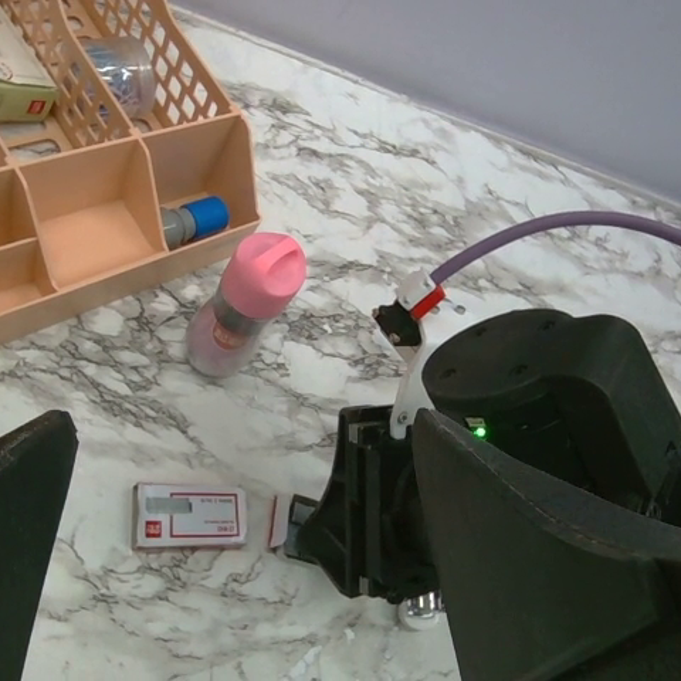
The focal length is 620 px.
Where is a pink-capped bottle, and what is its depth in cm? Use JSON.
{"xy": [260, 284], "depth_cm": 33.0}
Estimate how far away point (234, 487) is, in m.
0.391
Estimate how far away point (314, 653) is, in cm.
38.2
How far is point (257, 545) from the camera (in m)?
0.398
